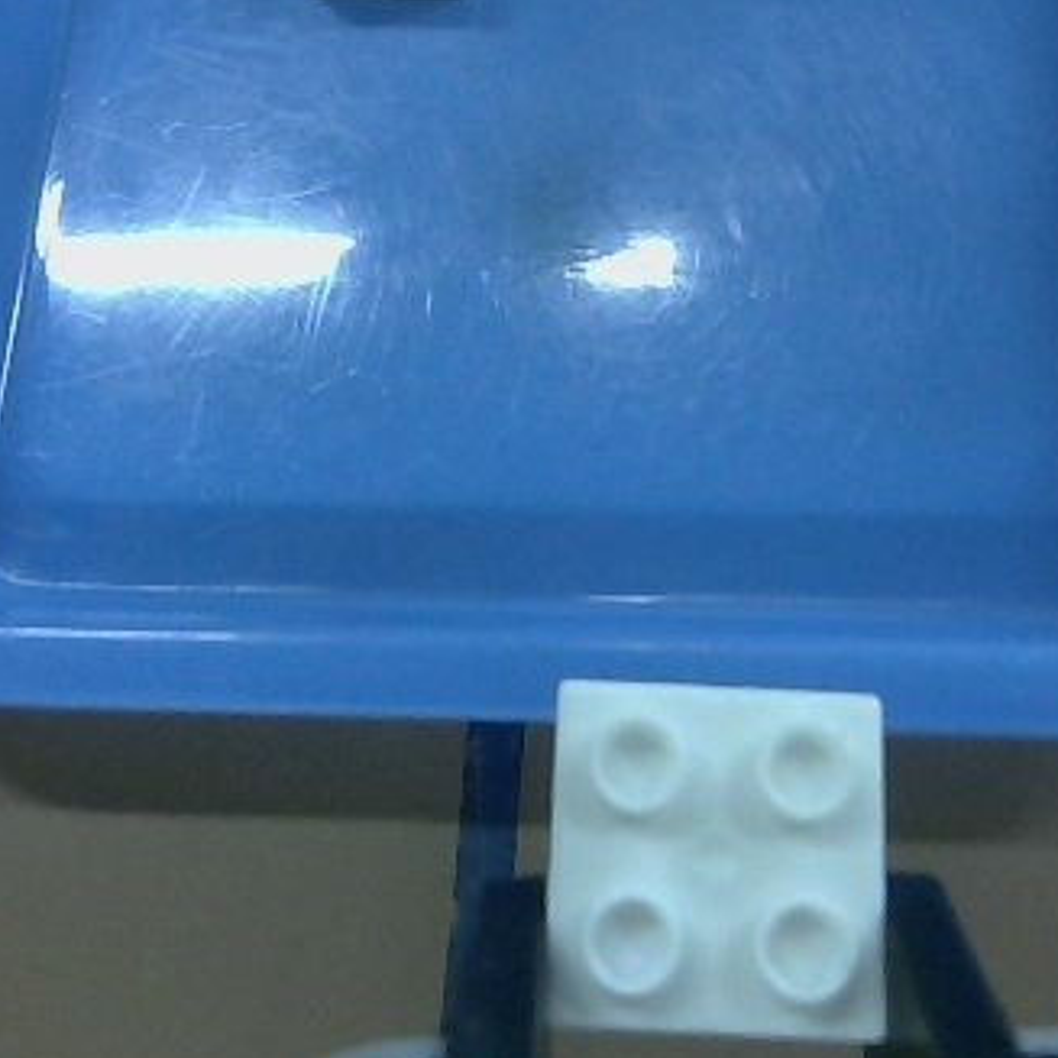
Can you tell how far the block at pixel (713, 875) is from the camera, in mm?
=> It's 141mm away.
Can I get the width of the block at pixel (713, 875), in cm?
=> Close to 3.1cm.
